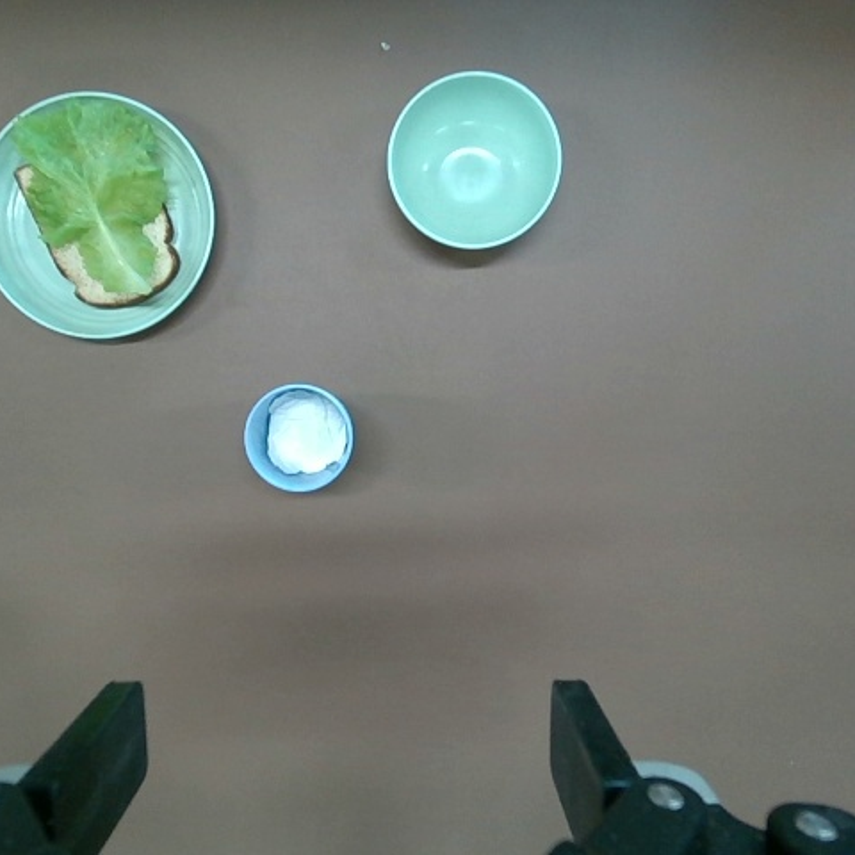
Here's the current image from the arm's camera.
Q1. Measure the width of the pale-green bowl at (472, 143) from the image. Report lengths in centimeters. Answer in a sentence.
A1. I'd estimate 13.6 centimeters.

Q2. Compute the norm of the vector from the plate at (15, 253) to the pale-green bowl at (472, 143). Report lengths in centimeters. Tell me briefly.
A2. Roughly 39.4 centimeters in a straight line.

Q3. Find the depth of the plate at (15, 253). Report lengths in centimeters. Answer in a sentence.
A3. It's roughly 57.7 centimeters from the lens.

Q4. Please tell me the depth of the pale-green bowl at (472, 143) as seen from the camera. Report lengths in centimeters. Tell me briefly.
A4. 56.7 centimeters.

